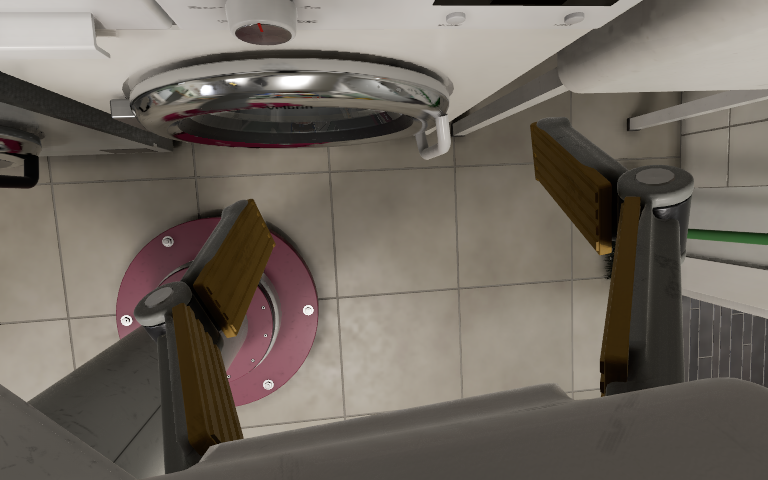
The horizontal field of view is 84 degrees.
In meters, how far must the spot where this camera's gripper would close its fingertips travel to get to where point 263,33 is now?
0.22

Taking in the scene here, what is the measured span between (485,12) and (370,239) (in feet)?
2.66

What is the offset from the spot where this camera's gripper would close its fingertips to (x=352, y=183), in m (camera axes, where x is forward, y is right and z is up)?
(0.942, -0.085, 0.130)

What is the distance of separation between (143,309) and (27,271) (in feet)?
3.96

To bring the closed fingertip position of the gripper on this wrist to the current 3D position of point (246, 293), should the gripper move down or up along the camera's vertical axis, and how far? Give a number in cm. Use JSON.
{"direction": "down", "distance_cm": 3.6}

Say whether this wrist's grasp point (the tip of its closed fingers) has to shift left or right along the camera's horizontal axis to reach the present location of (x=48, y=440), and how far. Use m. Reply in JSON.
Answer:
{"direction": "left", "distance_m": 0.228}

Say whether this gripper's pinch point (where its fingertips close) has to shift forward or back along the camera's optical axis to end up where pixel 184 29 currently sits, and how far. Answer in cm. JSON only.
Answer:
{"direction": "forward", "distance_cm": 18.6}

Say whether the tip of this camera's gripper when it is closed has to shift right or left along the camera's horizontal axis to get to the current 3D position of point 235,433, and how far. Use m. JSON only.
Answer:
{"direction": "left", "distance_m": 0.039}

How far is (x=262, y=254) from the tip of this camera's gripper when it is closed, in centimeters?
5.9

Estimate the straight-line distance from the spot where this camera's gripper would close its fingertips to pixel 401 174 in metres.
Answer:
0.97

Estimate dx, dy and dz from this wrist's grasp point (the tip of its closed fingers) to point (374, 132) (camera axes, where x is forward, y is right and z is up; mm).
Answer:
(609, -21, 179)

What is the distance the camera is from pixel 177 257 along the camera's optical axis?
103.3 cm

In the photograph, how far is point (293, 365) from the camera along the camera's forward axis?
109.2 centimetres

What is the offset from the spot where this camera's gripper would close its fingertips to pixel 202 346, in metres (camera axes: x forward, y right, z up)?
(-0.052, -0.054, -0.046)

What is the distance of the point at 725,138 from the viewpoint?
1077mm

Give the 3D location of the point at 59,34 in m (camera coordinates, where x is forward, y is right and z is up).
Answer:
(0.317, -0.239, 0.152)

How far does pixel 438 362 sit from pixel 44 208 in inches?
41.76

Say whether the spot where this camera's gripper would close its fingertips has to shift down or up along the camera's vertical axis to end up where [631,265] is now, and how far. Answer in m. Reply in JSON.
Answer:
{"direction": "down", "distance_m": 0.022}

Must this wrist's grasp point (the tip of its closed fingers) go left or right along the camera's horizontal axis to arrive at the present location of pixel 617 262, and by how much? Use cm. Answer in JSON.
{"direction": "right", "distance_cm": 4.6}

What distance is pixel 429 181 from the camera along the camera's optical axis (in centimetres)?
113.8
